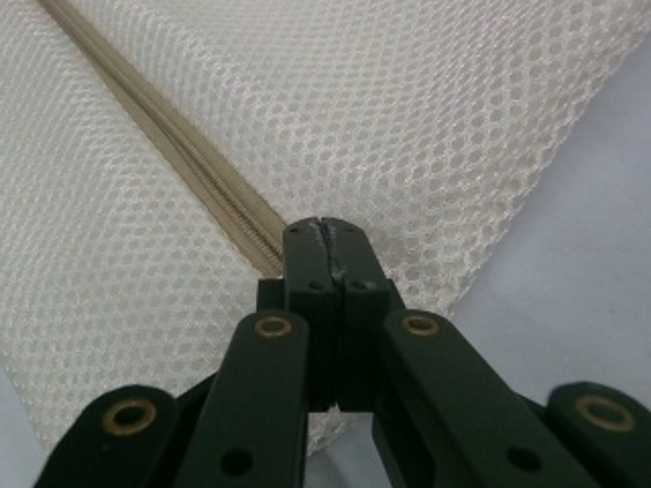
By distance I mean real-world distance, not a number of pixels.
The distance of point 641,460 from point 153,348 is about 8.9 cm.
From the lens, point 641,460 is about 5.1 cm away.
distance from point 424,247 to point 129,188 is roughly 8.8 cm
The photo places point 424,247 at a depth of 9.9 cm.
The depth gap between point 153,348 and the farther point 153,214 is 2.1 cm.
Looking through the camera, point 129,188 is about 12.9 cm away.
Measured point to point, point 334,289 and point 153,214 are 6.7 cm apart.
